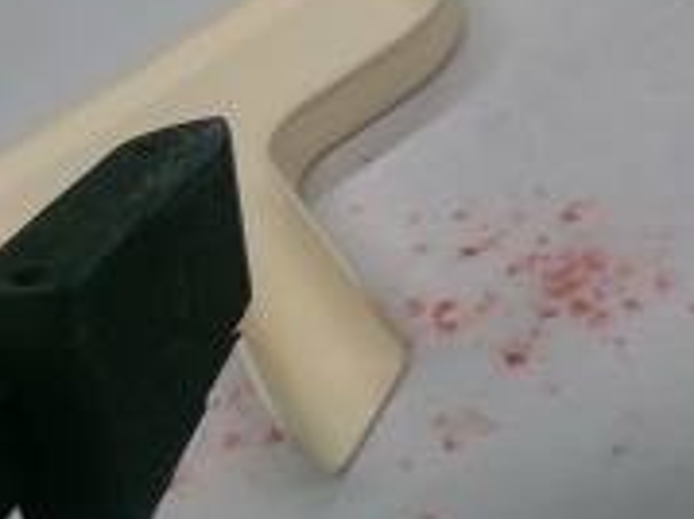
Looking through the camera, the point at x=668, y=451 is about 0.143 m away.
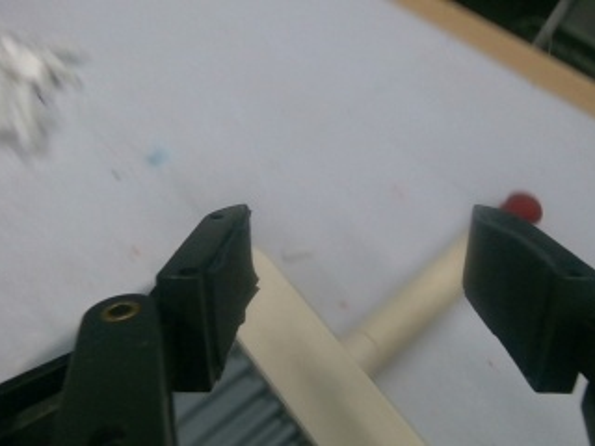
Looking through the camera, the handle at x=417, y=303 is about 0.189 m away.
